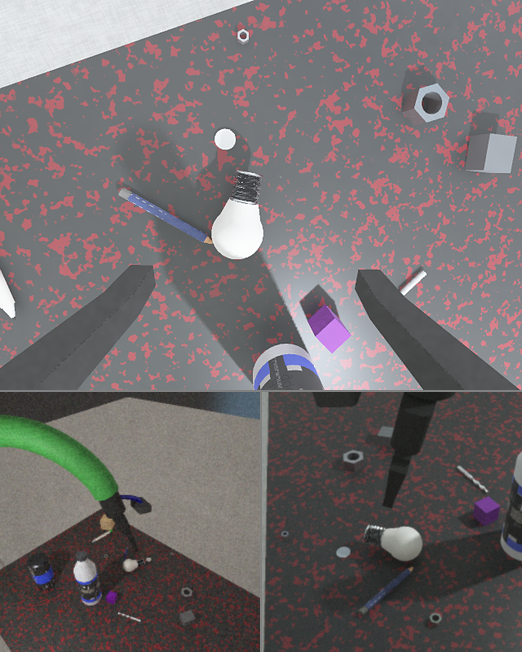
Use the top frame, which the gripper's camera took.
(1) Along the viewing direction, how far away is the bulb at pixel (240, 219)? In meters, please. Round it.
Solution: Close to 0.21m.
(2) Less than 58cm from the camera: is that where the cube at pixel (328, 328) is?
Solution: yes
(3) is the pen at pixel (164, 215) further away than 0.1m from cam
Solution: yes
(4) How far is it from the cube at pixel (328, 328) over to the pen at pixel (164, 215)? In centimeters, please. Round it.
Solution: 19cm or so.
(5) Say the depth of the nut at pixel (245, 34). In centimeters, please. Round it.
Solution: It's about 23cm away.
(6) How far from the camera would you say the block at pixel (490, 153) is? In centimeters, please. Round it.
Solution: Around 25cm.
